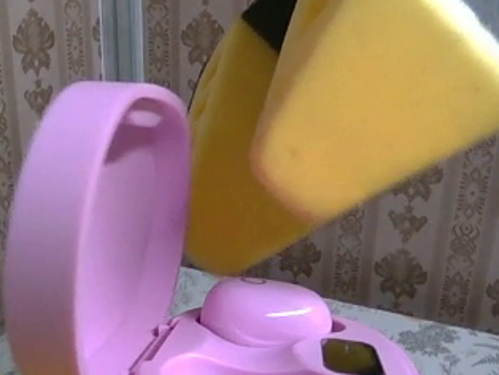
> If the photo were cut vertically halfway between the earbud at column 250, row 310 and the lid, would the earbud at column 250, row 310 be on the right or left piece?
right
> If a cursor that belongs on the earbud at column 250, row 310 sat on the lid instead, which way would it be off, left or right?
left
